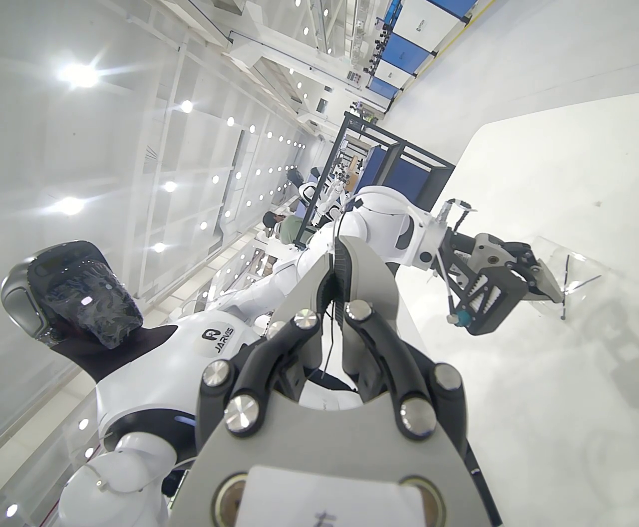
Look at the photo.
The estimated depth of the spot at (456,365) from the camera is 46 cm.
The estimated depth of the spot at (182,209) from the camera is 498 cm.
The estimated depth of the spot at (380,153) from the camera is 172 cm.
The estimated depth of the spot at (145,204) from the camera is 407 cm.
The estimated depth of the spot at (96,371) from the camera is 43 cm.
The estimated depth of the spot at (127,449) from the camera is 33 cm.
